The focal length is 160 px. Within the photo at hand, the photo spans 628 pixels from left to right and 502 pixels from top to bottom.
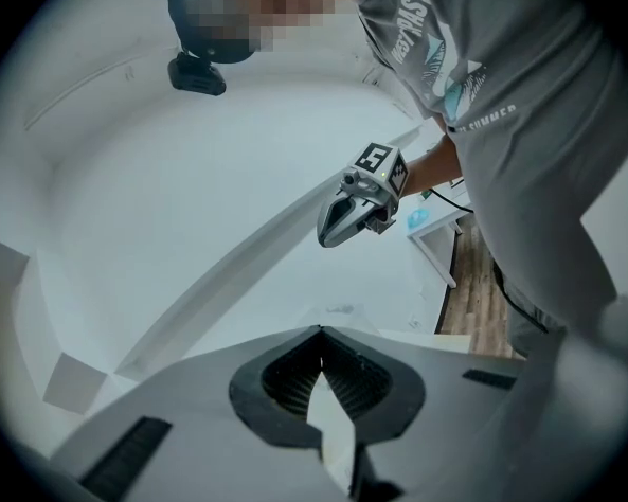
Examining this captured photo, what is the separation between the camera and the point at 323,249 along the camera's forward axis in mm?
918

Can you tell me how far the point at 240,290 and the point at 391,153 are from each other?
77.2cm

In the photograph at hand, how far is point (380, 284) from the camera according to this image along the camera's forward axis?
0.952 metres

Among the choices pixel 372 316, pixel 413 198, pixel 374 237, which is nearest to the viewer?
pixel 372 316

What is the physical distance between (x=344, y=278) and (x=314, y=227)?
35.0cm

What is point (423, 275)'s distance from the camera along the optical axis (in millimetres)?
1100

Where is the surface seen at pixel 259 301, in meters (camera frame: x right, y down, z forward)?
(-0.259, 0.242, 0.734)

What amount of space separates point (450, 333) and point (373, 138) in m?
1.792

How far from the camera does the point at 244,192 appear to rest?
670 millimetres

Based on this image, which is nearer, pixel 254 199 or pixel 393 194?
pixel 393 194

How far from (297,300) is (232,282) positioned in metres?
0.326

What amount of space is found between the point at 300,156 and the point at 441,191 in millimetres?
1268

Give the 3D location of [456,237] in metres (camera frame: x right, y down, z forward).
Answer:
(1.721, -0.147, 1.520)

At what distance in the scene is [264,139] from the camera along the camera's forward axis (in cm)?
78.6

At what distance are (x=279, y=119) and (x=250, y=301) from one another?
3.714 feet

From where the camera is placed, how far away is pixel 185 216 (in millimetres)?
553

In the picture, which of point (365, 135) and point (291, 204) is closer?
point (291, 204)

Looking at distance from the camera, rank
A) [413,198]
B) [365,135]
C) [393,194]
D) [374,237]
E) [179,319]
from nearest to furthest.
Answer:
[393,194], [179,319], [374,237], [365,135], [413,198]

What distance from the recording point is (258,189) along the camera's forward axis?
702 mm

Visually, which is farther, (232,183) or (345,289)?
(345,289)

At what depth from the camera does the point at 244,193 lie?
67.0 cm

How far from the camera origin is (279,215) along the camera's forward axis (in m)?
0.750

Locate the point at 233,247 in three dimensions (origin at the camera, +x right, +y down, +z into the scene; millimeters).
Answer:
(-322, -13, 606)
